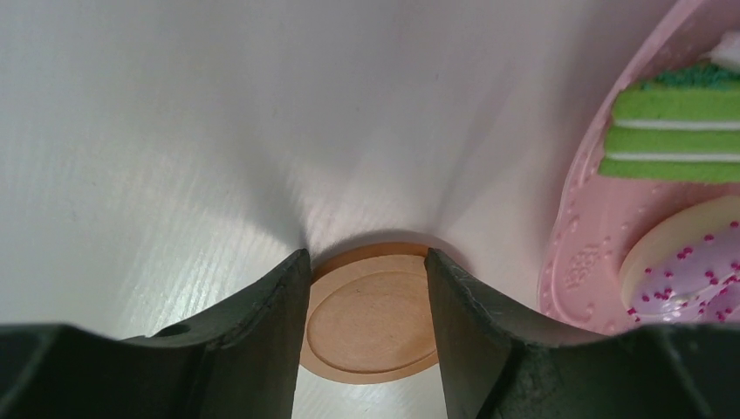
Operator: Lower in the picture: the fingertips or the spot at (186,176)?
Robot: The fingertips.
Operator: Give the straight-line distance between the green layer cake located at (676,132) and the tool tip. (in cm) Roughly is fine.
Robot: 11
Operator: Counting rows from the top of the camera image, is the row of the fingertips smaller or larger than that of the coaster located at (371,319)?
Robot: Smaller.
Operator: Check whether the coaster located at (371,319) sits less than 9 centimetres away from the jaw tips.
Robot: Yes.
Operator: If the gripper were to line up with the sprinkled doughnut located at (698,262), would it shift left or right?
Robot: right
